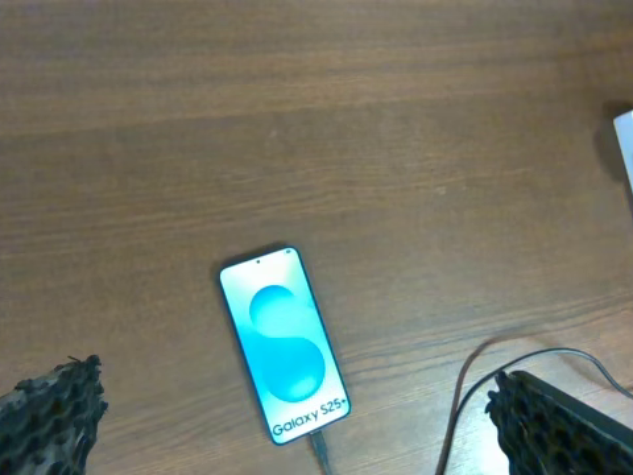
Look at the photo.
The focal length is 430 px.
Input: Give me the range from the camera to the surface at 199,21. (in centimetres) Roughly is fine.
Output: 41
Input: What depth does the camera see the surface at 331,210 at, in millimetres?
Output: 413
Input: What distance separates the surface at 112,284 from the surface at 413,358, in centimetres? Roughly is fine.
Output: 28
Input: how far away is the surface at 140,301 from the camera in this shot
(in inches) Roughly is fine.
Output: 14
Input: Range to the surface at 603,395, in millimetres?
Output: 470
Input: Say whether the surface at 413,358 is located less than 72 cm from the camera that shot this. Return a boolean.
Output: True
